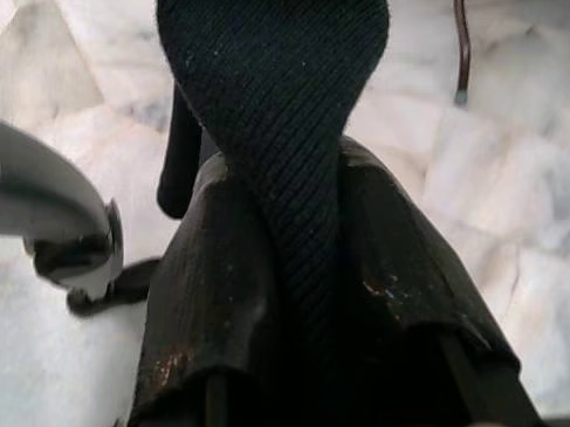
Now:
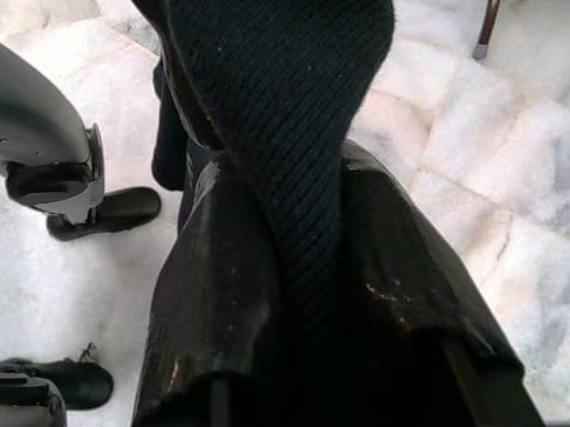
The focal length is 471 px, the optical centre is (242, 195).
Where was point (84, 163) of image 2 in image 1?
[106, 236]
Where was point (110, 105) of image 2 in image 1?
[119, 183]
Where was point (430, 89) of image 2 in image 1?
[419, 137]
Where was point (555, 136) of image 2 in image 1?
[546, 168]
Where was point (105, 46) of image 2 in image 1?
[111, 128]
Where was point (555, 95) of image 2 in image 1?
[538, 130]
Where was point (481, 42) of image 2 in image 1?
[460, 88]
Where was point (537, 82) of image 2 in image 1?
[519, 120]
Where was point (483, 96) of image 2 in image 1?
[471, 138]
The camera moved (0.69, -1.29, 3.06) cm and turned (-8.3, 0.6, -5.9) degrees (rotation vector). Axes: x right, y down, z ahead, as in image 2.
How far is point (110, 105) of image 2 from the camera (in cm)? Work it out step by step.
Same point in image 1: (119, 183)
Lens distortion: small
With the camera's turn undone = (119, 183) rotated by (8.3, -0.6, 5.9) degrees = (117, 101)
Disparity in x = 117 - 110 = 7 px, too small to triangulate
Depth ≈ 84.7 cm
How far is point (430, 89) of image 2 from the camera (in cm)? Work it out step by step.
Same point in image 1: (419, 137)
Lens distortion: small
With the camera's turn undone = (419, 137) rotated by (8.3, -0.6, 5.9) degrees = (427, 85)
Disparity in y = 85 - 89 = -4 px, too small to triangulate
Depth ≈ 91.0 cm
